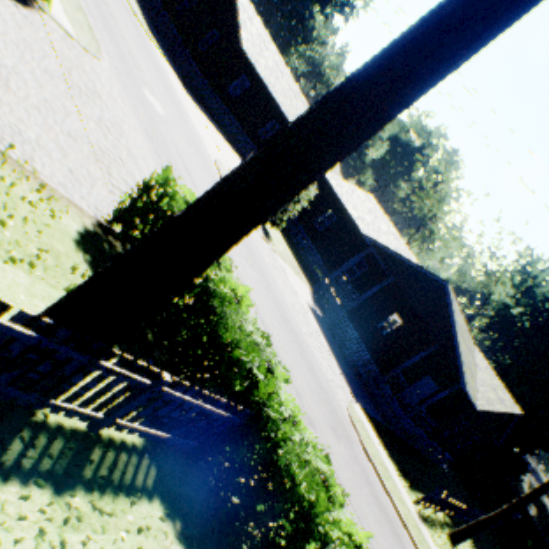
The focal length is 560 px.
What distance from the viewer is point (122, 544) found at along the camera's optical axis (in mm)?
6073

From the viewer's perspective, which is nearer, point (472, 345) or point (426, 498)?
point (426, 498)

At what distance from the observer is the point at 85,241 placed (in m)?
10.7

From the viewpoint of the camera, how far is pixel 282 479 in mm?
7984

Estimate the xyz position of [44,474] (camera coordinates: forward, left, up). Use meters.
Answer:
(5.81, 2.51, -2.18)

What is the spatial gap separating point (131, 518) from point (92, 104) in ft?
43.7

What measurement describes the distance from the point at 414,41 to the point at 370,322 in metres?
33.2

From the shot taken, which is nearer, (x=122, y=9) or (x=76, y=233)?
(x=76, y=233)

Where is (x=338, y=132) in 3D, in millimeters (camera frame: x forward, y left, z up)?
(5695, -604, 1263)

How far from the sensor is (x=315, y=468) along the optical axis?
863 cm

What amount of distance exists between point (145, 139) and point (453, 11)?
15977mm

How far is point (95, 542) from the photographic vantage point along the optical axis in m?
5.74

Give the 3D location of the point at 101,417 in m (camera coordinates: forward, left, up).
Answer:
(6.92, 2.20, -1.84)

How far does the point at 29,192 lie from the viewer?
32.8 ft

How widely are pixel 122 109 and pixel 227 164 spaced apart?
53.9 feet

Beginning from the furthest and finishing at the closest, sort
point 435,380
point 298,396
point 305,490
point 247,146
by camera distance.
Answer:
point 247,146 > point 435,380 > point 298,396 > point 305,490

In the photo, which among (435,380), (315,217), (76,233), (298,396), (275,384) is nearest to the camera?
(275,384)

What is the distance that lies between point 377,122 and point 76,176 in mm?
8448

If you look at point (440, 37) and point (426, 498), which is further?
point (426, 498)

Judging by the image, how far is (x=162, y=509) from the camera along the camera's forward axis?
7.20 meters

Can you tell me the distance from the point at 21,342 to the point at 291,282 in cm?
2487

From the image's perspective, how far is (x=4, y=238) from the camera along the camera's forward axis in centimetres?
833

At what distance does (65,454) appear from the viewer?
20.6 ft
